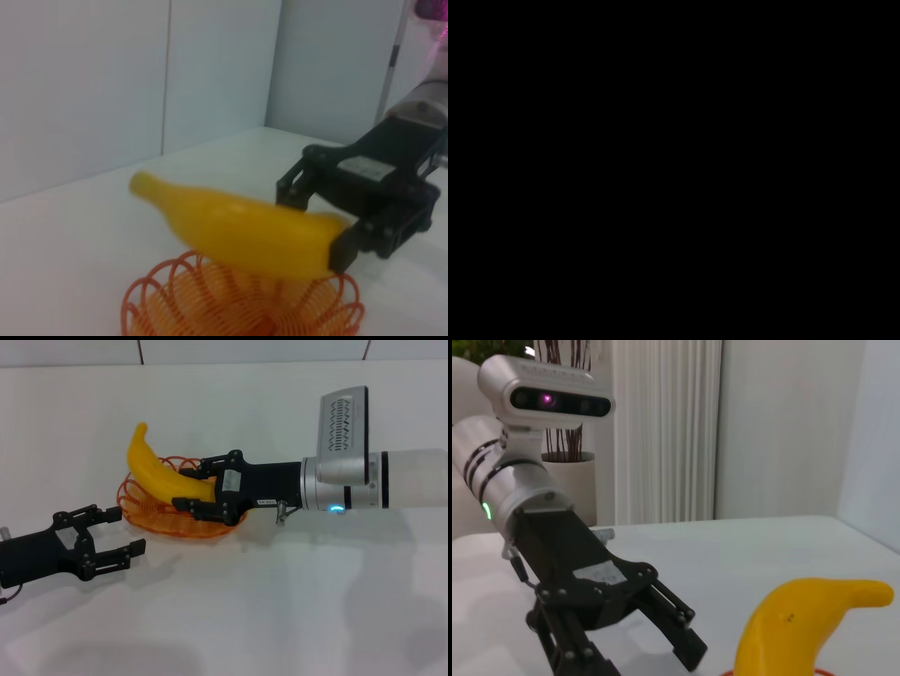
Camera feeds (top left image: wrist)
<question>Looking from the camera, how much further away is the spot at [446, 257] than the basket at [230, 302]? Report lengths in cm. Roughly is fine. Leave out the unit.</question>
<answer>16</answer>
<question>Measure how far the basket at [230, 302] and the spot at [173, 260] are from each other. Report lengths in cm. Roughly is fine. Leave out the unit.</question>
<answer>6</answer>
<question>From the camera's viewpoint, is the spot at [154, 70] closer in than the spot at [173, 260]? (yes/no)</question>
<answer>No</answer>
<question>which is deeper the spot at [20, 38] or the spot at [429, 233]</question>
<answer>spot at [429, 233]</answer>
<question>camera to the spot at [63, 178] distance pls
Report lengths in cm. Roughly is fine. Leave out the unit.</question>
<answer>56</answer>
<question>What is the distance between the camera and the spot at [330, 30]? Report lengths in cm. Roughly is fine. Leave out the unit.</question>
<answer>94</answer>
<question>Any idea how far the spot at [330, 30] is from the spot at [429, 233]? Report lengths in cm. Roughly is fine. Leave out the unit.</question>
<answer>56</answer>
